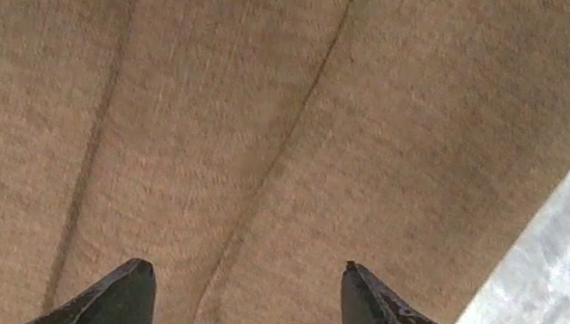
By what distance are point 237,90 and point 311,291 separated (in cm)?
8.1

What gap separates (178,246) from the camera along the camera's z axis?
0.217 meters

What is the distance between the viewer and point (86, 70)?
198 mm

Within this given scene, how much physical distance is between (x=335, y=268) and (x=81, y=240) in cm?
9.4

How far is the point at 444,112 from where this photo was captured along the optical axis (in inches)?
7.77

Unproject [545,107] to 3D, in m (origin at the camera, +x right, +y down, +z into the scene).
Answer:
(0.083, -0.017, 0.196)

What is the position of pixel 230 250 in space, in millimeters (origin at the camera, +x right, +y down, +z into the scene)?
(-20, 33, 222)

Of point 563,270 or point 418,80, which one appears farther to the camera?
point 563,270

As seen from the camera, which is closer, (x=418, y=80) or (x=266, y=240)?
(x=418, y=80)

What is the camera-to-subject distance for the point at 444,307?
0.218 m

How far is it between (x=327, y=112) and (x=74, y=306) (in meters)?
0.115

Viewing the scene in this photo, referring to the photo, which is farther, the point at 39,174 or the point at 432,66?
the point at 39,174

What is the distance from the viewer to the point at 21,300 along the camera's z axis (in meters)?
0.237

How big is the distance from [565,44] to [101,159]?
0.154m

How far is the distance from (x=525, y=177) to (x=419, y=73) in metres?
0.052

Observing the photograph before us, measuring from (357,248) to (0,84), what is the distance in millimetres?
135

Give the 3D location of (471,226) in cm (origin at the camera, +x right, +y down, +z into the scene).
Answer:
(6.4, 2.2, 20.8)

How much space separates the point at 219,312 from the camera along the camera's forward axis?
0.772ft

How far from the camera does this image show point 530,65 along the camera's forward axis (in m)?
0.191

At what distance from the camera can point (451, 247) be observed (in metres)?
0.210

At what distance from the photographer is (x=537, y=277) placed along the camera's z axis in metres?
0.224
